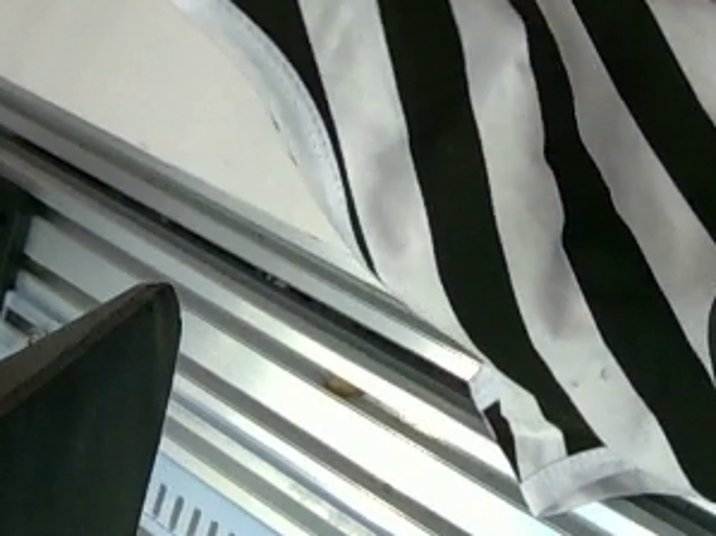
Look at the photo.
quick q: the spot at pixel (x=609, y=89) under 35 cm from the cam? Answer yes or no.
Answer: Yes
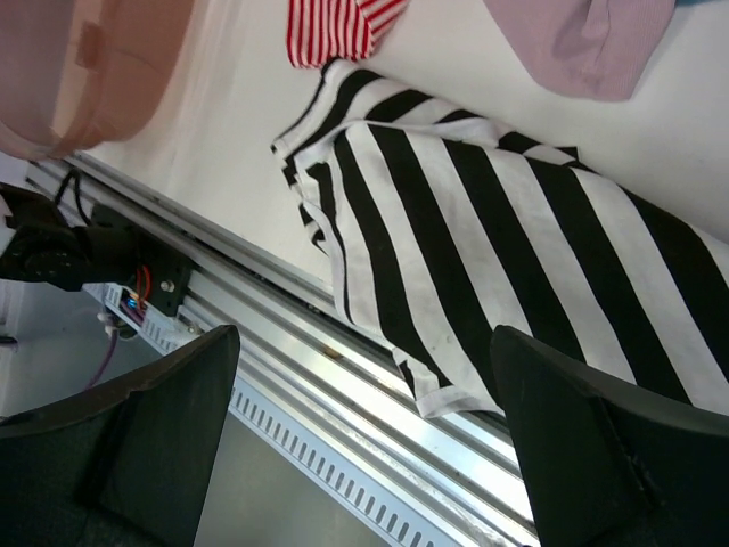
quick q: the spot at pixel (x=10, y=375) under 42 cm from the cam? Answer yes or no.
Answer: No
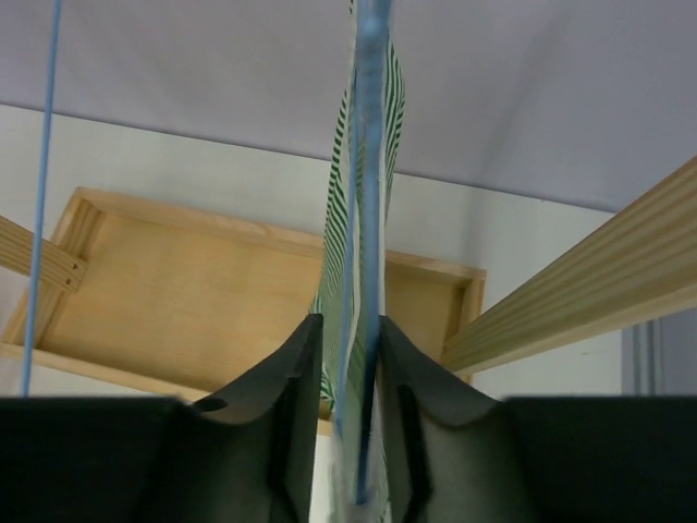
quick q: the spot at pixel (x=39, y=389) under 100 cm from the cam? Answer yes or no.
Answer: Yes
